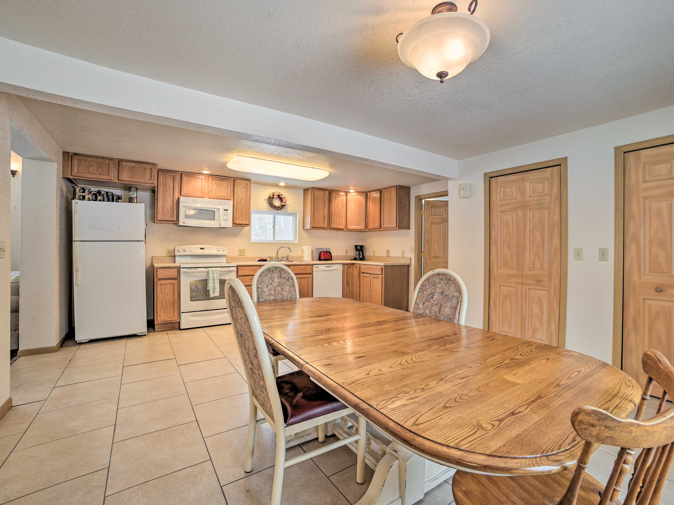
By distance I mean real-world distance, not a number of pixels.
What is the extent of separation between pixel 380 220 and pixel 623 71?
3698 millimetres

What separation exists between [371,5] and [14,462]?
9.46 ft

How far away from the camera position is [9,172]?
7.42ft

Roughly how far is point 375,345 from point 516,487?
0.64 metres

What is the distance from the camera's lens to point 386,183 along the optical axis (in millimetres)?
4911

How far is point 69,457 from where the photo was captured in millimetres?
1731

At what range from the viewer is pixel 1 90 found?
6.17 feet

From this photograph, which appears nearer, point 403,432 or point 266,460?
point 403,432

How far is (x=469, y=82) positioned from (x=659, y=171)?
1752 mm

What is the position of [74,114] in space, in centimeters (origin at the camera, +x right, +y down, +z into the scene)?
(-205, -108, 253)

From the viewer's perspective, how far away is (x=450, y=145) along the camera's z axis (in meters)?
3.28

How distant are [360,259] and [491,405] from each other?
5225 millimetres

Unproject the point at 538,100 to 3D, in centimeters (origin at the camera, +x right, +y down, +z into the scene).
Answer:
(146, -110, 222)

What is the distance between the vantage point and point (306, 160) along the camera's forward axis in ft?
12.2

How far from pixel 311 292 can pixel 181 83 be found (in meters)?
3.49

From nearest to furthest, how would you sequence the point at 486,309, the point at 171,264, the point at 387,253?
the point at 486,309 → the point at 171,264 → the point at 387,253

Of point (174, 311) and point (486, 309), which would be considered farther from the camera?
point (174, 311)

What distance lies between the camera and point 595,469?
1586mm

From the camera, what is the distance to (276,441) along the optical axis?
129cm

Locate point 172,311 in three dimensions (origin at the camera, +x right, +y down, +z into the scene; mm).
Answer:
(-2168, 788, 4235)

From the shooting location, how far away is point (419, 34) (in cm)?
135

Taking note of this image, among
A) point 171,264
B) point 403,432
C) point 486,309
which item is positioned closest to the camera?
point 403,432

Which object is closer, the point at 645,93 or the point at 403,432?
the point at 403,432
